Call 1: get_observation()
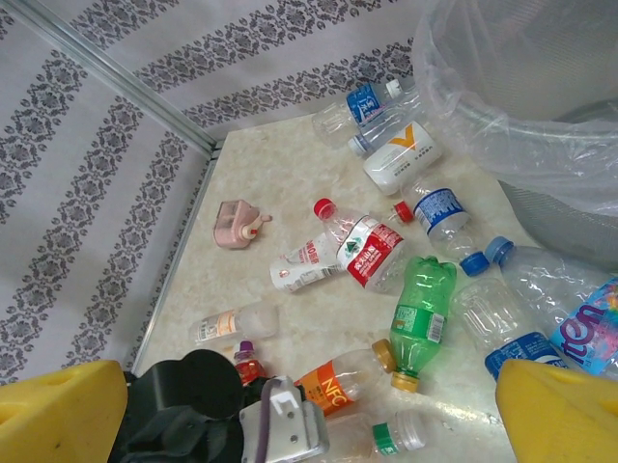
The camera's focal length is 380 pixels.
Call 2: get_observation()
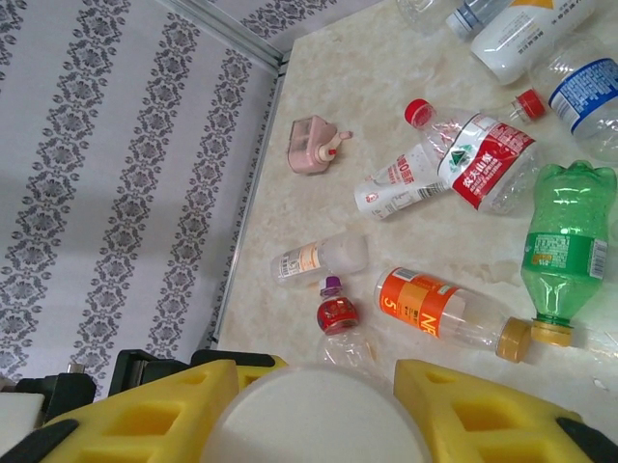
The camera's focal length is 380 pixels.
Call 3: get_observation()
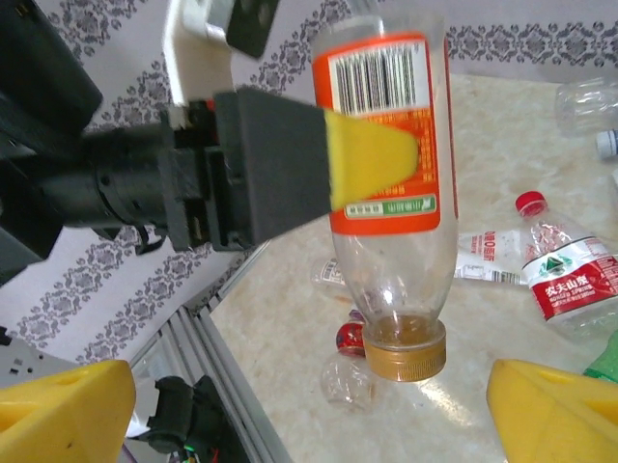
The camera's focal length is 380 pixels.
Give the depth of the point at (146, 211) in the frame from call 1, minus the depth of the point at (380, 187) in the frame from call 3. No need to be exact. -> 75 cm
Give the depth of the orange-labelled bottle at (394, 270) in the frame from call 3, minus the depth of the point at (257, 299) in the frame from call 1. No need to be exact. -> -50 cm
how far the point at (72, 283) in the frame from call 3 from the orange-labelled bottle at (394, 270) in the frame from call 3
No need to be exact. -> 73 cm
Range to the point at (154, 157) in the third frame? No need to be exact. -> 18 cm
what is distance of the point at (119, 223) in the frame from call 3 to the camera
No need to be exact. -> 21 cm
